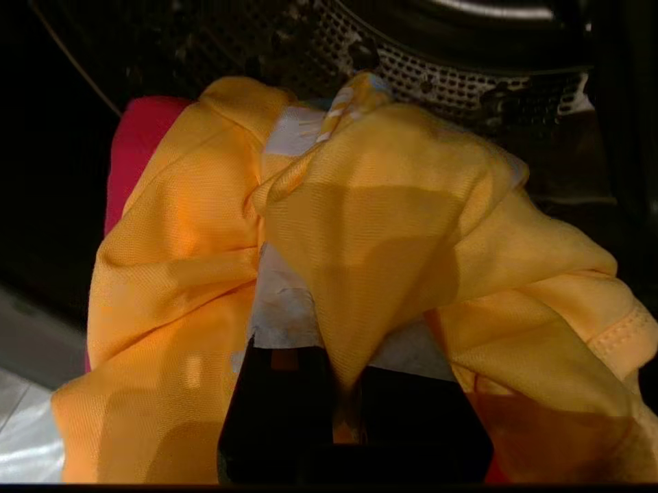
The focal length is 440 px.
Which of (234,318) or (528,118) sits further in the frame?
(528,118)

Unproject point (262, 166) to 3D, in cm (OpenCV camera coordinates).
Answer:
(-1.6, -1.9, 10.4)

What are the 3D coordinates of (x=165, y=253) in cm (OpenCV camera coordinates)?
(-4.2, 0.2, 10.9)

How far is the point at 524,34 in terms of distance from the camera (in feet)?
1.653

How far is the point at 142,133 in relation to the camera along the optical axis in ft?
0.398

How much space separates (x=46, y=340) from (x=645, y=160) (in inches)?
17.90

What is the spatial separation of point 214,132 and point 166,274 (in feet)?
0.124

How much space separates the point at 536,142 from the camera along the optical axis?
45.7cm

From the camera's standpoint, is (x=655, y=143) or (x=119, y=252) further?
(x=655, y=143)

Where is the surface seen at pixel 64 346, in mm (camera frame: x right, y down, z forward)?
(-161, 61, 255)

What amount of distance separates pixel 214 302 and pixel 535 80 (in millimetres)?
499

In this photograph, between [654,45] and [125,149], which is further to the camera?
[654,45]

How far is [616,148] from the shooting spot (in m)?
0.394

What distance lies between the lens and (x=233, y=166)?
10.8 cm

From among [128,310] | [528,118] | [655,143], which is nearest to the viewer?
[128,310]

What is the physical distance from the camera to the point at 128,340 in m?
0.110

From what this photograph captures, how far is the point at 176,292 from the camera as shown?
10.7 cm

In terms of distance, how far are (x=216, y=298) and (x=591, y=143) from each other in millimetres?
425

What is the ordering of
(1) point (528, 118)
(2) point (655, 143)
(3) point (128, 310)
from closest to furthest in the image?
(3) point (128, 310), (2) point (655, 143), (1) point (528, 118)

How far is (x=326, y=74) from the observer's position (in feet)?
1.481

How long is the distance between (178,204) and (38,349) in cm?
20.8

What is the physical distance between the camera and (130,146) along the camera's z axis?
0.122 metres
